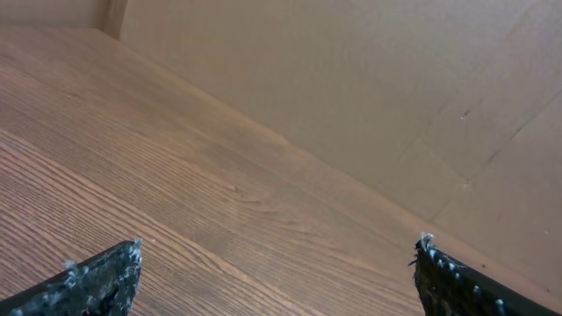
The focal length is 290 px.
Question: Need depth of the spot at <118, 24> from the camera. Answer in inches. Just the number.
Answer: 24.6

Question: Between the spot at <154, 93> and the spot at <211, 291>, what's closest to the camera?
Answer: spot at <211, 291>

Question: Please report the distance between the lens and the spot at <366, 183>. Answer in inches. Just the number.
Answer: 24.9

